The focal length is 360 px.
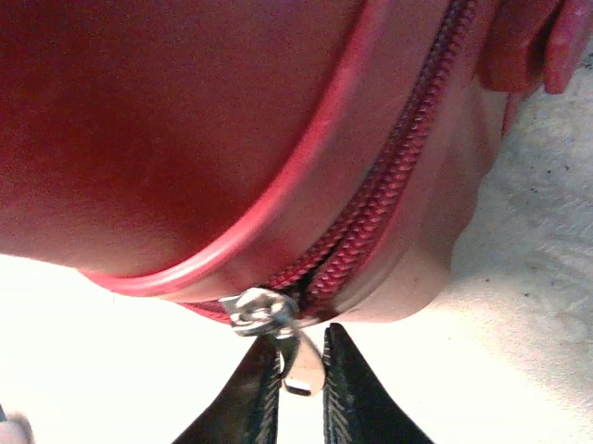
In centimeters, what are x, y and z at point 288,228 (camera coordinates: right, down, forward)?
(-0.1, 0.2, 6.4)

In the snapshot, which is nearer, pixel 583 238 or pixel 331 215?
pixel 331 215

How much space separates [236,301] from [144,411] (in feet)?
0.727

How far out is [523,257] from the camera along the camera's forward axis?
0.158 m

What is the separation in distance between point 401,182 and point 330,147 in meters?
0.020

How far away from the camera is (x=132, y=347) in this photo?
0.265 m

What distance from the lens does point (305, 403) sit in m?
0.188

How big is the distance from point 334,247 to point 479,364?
0.123 metres

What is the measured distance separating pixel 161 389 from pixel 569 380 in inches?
8.90

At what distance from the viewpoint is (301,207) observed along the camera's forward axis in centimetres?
6.3

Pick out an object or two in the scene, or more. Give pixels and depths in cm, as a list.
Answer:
- metal slider [264, 310]: 7.5 cm
- zip [389, 184]: 7.1 cm

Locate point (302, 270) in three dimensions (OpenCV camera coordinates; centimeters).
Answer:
(0.1, 1.0, 7.2)

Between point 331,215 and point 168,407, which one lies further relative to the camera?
point 168,407

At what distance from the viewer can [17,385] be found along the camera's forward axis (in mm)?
325

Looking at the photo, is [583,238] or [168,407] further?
[168,407]

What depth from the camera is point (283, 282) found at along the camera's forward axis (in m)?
0.073

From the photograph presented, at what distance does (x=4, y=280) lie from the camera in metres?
0.396

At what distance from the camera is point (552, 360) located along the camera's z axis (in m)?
0.144
